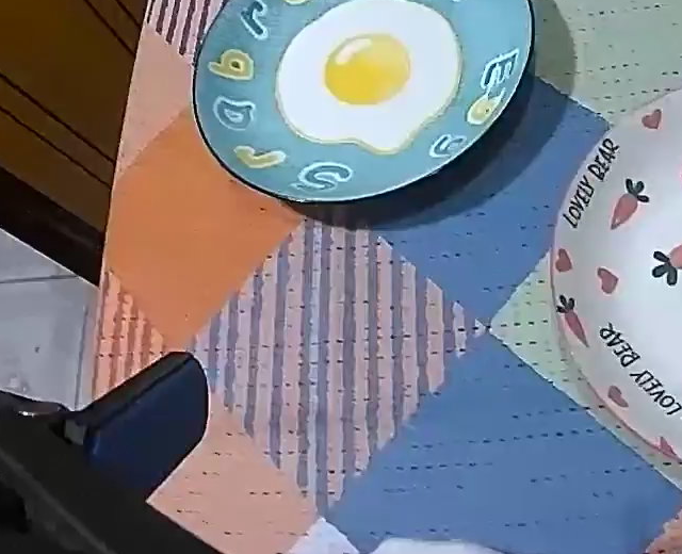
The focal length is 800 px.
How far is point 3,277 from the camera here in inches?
57.67

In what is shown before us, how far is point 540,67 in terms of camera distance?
42.6 centimetres

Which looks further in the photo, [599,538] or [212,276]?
[212,276]

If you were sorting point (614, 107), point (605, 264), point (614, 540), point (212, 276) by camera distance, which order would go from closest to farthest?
1. point (614, 540)
2. point (605, 264)
3. point (614, 107)
4. point (212, 276)

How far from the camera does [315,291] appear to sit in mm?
415

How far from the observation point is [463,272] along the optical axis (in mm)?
394

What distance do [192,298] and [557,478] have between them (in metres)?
0.215

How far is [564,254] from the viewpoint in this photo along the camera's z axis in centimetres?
35.0

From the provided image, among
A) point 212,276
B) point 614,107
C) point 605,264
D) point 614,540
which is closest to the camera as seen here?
point 614,540

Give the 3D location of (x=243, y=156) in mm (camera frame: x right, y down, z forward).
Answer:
(-54, -66, 433)

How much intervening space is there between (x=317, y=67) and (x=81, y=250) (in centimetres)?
34.4

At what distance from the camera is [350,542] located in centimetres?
36.0

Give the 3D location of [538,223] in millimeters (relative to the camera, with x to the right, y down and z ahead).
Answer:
(99, -27, 391)

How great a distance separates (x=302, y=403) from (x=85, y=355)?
41.28 inches

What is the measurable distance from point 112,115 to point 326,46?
0.393m

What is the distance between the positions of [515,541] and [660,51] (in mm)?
274

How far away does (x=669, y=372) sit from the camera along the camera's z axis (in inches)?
13.18

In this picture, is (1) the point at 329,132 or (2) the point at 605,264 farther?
(1) the point at 329,132

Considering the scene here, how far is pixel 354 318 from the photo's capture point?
1.321 ft

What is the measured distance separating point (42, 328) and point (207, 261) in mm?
1070

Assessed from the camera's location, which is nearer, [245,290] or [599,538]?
[599,538]

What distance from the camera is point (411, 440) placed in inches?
14.56

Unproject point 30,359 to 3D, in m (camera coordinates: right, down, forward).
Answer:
(-0.569, 0.161, 1.375)
